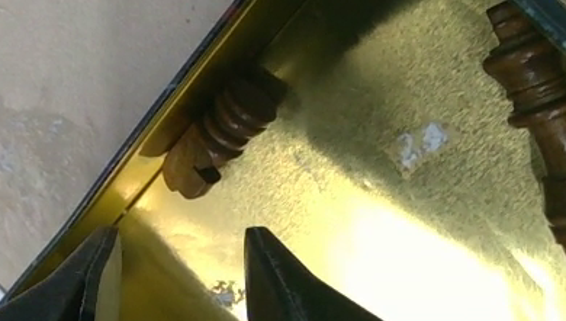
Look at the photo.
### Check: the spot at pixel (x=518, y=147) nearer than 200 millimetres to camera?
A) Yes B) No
A

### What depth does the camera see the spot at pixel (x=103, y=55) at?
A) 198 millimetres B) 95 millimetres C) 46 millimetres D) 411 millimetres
A

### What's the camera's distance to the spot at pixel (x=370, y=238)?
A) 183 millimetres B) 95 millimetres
A

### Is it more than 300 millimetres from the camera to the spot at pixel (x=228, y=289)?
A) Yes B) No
B

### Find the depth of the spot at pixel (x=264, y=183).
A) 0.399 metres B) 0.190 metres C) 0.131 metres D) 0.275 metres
B

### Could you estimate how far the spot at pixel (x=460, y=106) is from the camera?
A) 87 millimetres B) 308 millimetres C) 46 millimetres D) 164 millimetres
D

